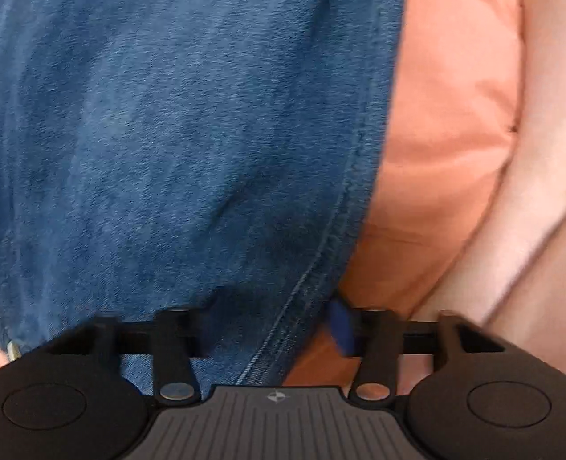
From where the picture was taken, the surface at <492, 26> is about 9.9 centimetres away.
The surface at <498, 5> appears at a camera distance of 9.6 centimetres.
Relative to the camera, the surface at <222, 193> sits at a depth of 13.1 centimetres.
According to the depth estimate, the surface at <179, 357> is 7.5 centimetres from the camera.
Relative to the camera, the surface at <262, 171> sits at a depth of 12.9 centimetres.
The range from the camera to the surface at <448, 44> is 10.6 centimetres.
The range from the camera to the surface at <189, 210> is 13.5 centimetres.
